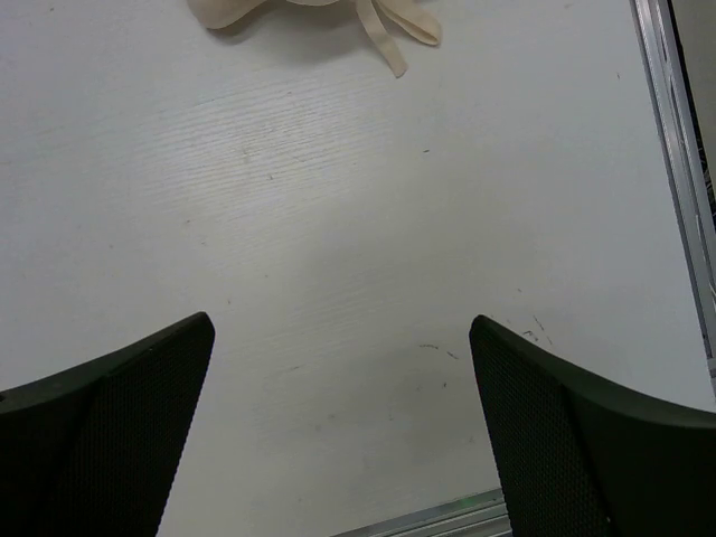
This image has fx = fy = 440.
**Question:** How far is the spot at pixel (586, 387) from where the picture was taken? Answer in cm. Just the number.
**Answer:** 8.6

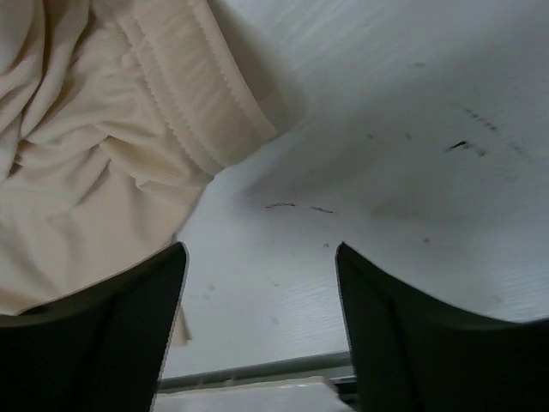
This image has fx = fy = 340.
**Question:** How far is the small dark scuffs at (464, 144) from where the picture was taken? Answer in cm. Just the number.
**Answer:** 13.1

